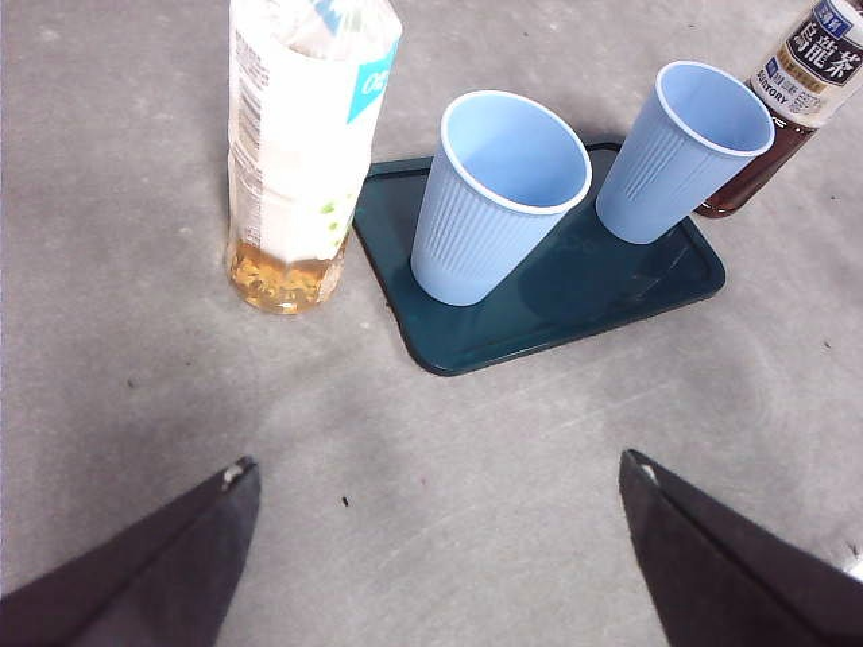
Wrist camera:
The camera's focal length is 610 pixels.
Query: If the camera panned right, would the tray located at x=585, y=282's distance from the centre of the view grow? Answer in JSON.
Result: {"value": "no"}
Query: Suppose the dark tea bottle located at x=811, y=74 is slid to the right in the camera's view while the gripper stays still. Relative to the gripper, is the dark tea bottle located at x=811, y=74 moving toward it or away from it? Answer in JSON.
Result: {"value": "away from it"}
